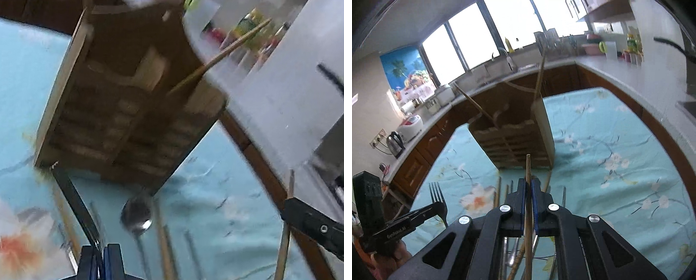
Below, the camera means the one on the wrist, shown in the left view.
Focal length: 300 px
Find the real distance, not the image one, between the spoon at [136, 217] and the chopstick at [279, 267].
A) 3 cm
B) 14 cm
C) 7 cm
=> B)
between the chopstick at [279, 267] and the spoon at [136, 217] which is further from camera
A) the chopstick
B) the spoon
=> B)
Looking from the camera, how much further away is the spot at pixel [55, 72] than the slatted wooden utensil holder at [131, 118]?
A) 15 cm
B) 63 cm
C) 31 cm
D) 127 cm
=> A)
Can you tell how much farther the camera is from the spot at pixel [247, 54] than from the spot at pixel [210, 241]?
A) 238 cm
B) 134 cm
C) 76 cm
=> C)
Which of the two, the spot at pixel [307, 228] or the spot at pixel [127, 17], is further from the camera?
A) the spot at pixel [127, 17]
B) the spot at pixel [307, 228]
=> A)
